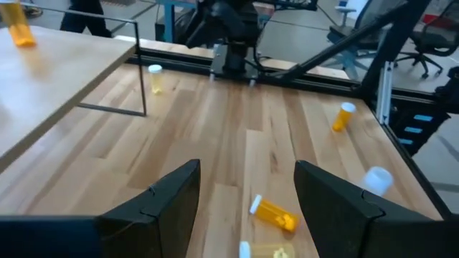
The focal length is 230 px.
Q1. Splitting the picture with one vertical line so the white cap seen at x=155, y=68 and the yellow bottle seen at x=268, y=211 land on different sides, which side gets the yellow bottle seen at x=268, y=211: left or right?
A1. Right

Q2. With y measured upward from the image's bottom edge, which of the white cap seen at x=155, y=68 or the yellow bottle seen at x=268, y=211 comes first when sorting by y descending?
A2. The white cap

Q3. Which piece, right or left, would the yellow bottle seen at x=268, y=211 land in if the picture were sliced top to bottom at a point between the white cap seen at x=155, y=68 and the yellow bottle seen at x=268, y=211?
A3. Right

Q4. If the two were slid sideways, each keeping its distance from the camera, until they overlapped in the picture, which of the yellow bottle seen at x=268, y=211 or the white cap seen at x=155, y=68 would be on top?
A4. The yellow bottle

